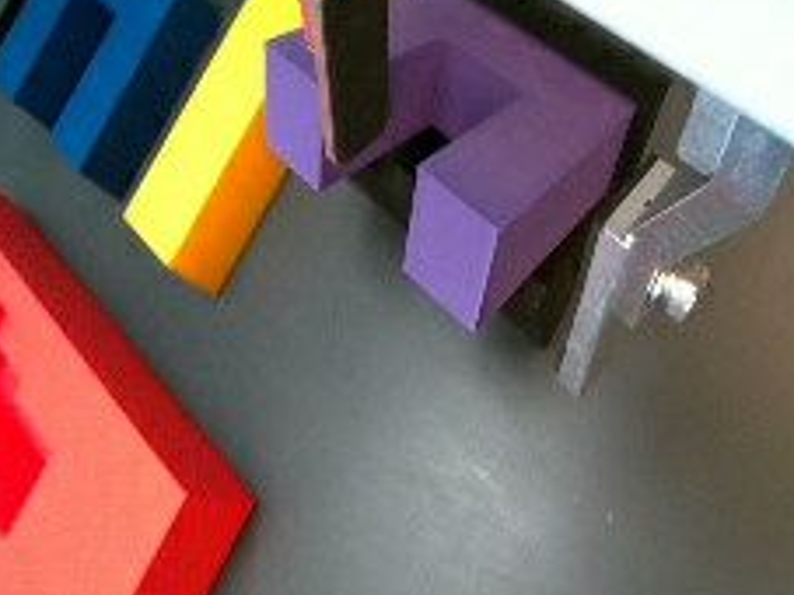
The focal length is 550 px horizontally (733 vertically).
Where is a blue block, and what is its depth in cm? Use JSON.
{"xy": [113, 33], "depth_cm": 30.0}
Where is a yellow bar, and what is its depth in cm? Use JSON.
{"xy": [215, 176], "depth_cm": 25.5}
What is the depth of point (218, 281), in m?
0.283
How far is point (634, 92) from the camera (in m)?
0.213
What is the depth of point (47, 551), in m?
0.222
